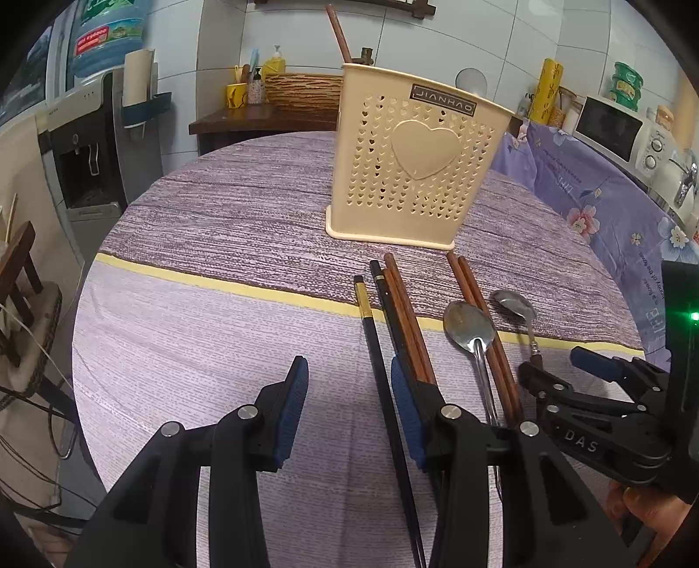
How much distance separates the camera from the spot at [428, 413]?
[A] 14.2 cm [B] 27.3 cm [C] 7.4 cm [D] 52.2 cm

[C]

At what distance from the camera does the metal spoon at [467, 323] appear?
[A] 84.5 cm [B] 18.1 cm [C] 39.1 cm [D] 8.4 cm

[B]

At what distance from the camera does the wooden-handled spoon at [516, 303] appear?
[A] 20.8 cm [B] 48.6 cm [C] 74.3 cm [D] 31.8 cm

[A]

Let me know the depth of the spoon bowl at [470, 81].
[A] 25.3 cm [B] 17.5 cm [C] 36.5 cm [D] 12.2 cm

[B]

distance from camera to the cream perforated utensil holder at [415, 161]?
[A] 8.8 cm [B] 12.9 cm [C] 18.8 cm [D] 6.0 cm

[C]

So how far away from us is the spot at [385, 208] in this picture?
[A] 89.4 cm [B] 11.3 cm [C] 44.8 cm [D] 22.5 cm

[D]

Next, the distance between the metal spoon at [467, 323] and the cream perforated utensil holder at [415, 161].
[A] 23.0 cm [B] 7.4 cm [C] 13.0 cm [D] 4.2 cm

[C]

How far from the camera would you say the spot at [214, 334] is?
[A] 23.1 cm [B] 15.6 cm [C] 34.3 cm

[B]

